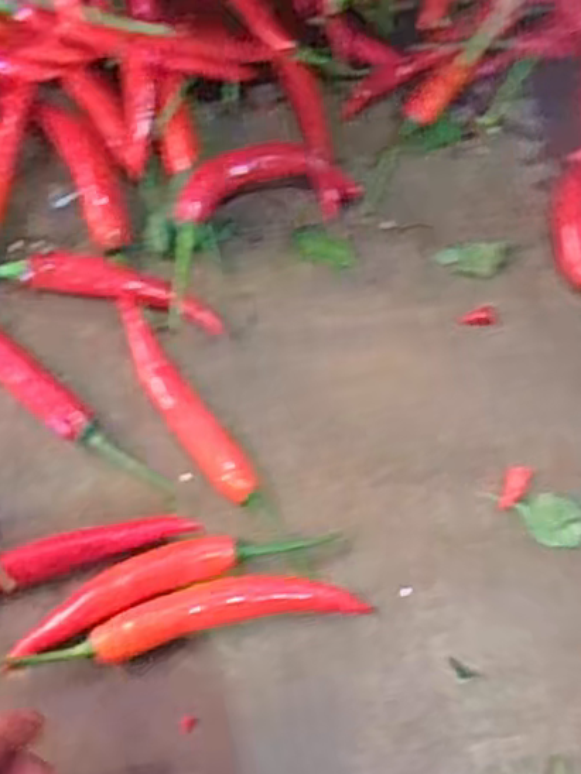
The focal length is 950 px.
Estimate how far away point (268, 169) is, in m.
0.503
